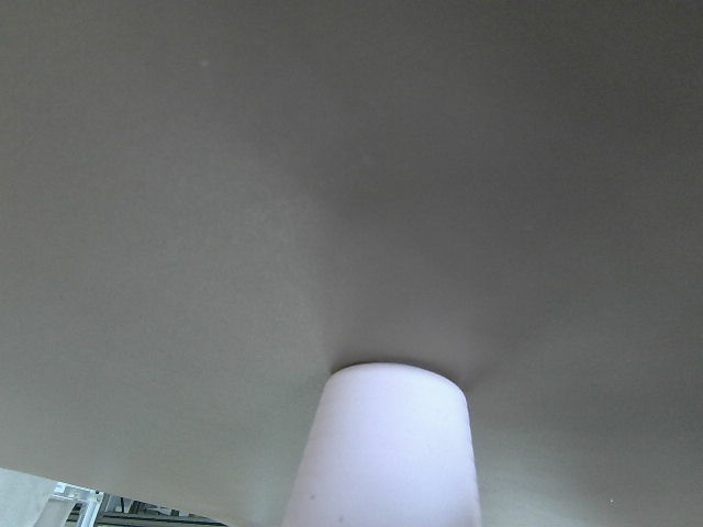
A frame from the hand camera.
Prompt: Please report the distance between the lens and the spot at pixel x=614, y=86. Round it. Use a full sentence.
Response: From where the picture was taken, the spot at pixel x=614, y=86 is about 8 centimetres away.

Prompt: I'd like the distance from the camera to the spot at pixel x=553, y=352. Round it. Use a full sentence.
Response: In camera coordinates, the spot at pixel x=553, y=352 has a depth of 17 centimetres.

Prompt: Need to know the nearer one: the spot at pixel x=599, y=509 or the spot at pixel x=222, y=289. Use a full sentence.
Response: The nearer to the camera, of the spot at pixel x=599, y=509 and the spot at pixel x=222, y=289, is the spot at pixel x=222, y=289.

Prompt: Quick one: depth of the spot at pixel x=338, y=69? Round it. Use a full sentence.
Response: From where the picture was taken, the spot at pixel x=338, y=69 is about 9 centimetres away.

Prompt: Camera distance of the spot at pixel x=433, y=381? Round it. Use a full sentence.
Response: The distance from the camera to the spot at pixel x=433, y=381 is 19 centimetres.

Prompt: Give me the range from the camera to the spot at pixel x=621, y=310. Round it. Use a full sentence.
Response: The range from the camera to the spot at pixel x=621, y=310 is 14 centimetres.

